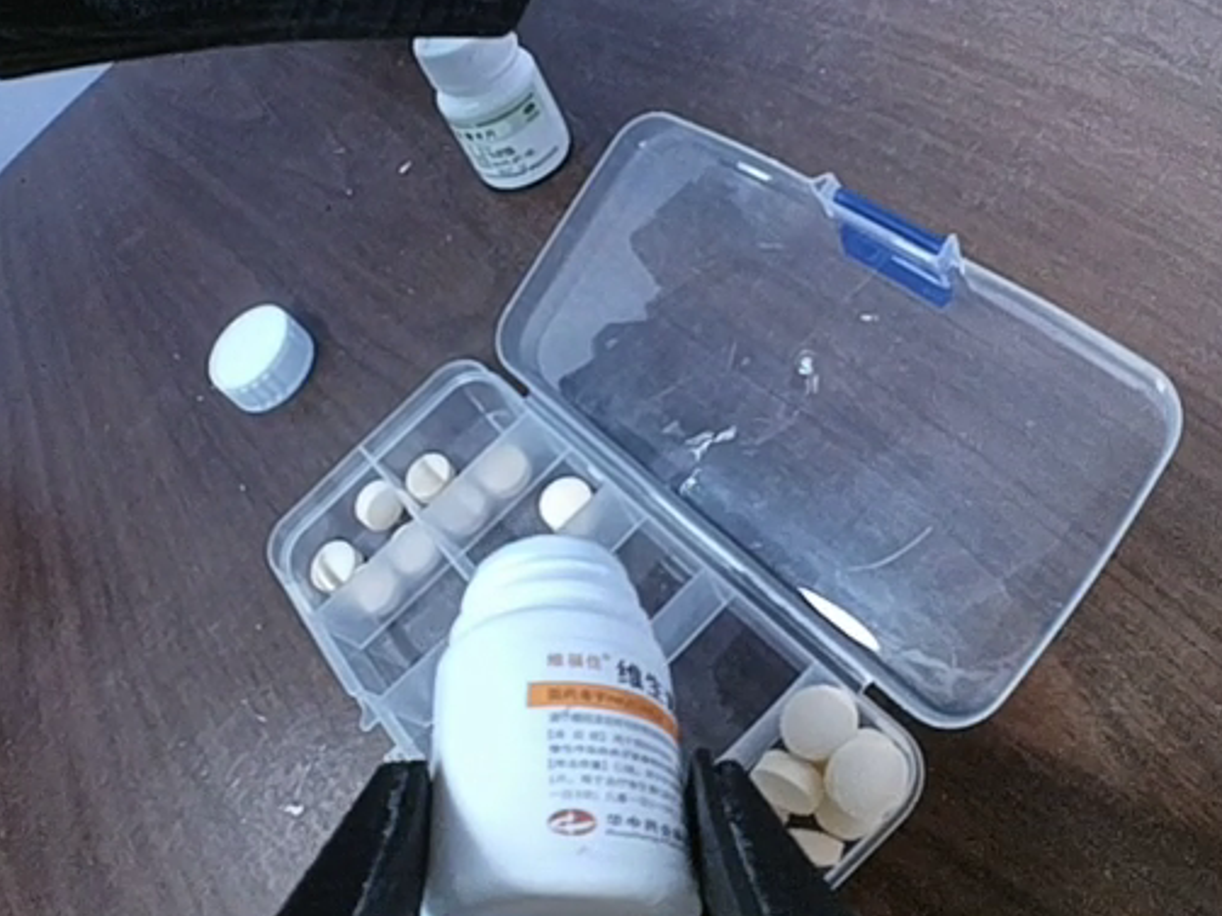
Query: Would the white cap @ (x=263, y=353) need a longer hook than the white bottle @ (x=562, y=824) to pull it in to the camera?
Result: Yes.
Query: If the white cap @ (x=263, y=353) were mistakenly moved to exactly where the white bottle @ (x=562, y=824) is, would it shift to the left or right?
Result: Right.
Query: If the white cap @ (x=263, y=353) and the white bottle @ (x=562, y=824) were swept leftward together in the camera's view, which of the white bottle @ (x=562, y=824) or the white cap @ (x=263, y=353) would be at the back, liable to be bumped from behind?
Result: The white bottle.
